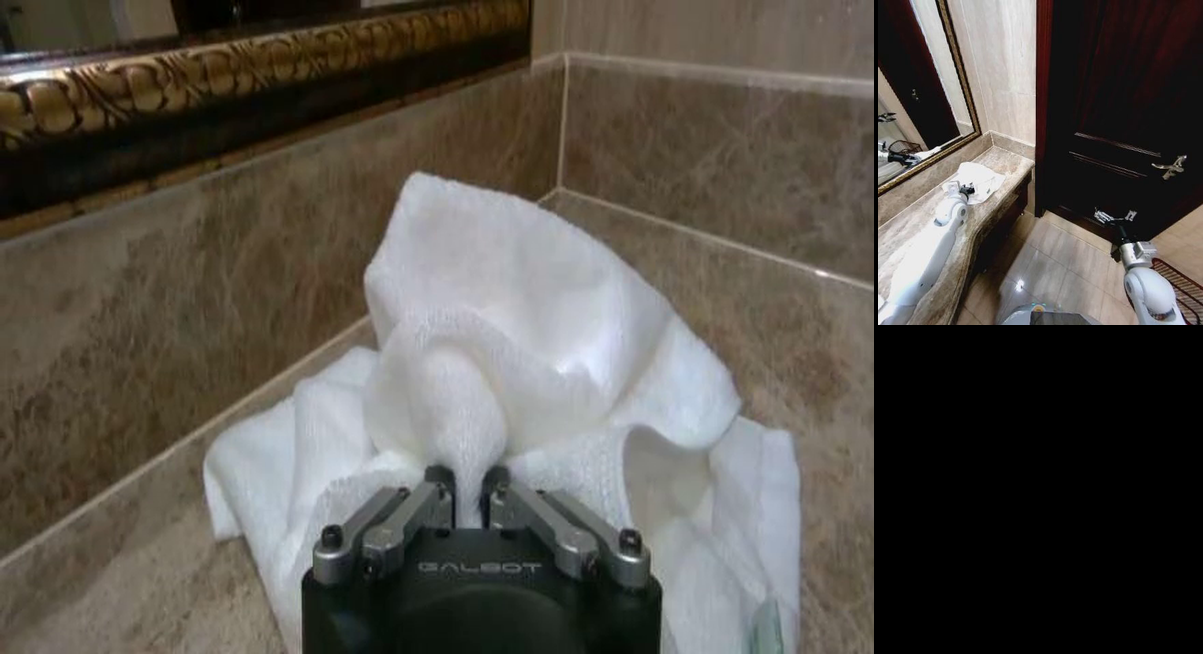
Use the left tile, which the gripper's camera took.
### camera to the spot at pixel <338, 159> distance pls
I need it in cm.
Roughly 31.1cm.

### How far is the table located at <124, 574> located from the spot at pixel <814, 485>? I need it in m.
~0.380m

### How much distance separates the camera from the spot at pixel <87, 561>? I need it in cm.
Roughly 23.2cm.

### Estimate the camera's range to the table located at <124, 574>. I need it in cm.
Its depth is about 22.8cm.

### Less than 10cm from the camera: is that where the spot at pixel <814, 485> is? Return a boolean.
False

